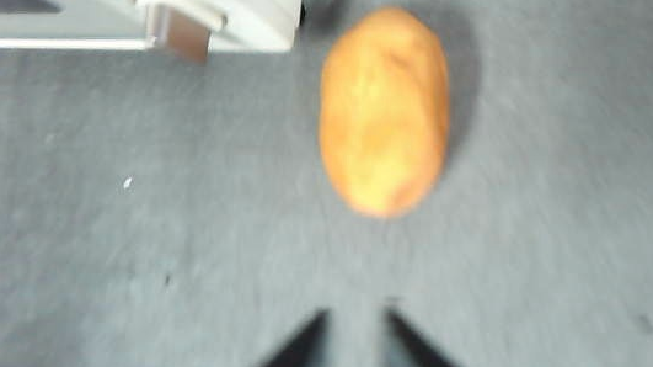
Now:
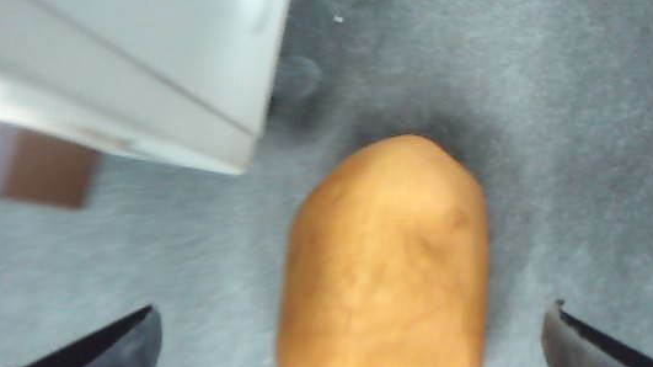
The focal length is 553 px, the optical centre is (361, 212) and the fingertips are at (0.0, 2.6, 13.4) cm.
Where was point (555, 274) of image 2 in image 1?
[497, 96]
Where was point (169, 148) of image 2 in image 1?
[248, 16]
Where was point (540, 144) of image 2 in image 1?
[482, 14]
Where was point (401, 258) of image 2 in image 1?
[382, 67]
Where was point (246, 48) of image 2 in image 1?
out of view
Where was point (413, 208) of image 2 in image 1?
[388, 40]
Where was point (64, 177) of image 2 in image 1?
[195, 44]
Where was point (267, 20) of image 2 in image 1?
out of view
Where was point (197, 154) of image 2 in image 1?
[264, 23]
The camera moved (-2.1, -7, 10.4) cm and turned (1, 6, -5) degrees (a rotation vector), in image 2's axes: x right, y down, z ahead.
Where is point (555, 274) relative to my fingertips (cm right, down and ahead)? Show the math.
Match in image 1: (497, 96)
Lens distortion: small
With the camera's turn undone = (497, 96) rotated by (-1, -6, 5) degrees = (446, 118)
Parallax in y = 118 - 274 = -156 px
Pixels from centre = 118 - 212 = -94 px
Depth = (focal length · move down - pixels from centre · move ahead) / parallax = (553 · (-7) - (-94) · 10.4) / (-156) = (-3871 - (-977.6)) / (-156) = -2893.4 / (-156) = 18.5 cm
Right of the camera = (x - centre x) · depth / focal length = (555 - 361) · 18.5 / 553 = 6.5 cm
Down from the camera = (y - centre y) · depth / focal length = (274 - 212) · 18.5 / 553 = 2.1 cm
Offset = (right, down, depth) - fingertips = (6.5, 2.1, 18.5) - (0.0, 2.6, 13.4) = (6.5, -0.5, 5.1) cm
Between the fingers? no
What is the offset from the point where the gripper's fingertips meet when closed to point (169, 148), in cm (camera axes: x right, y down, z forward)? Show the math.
Match in image 1: (248, 16)
Lens distortion: small
With the camera's turn undone = (248, 16) rotated by (-1, -6, 5) degrees = (205, 10)
Parallax in y = 10 - 148 = -138 px
Pixels from centre = 10 - 212 = -202 px
Depth = (focal length · move down - pixels from centre · move ahead) / parallax = (553 · (-7) - (-202) · 10.4) / (-138) = (-3871 - (-2100.8)) / (-138) = -1770.2 / (-138) = 12.8 cm
Right of the camera = (x - centre x) · depth / focal length = (169 - 361) · 12.8 / 553 = -4.4 cm
Down from the camera = (y - centre y) · depth / focal length = (148 - 212) · 12.8 / 553 = -1.5 cm
Offset = (right, down, depth) - fingertips = (-4.4, -1.5, 12.8) - (0.0, 2.6, 13.4) = (-4.4, -4.1, -0.6) cm
Between the fingers? no
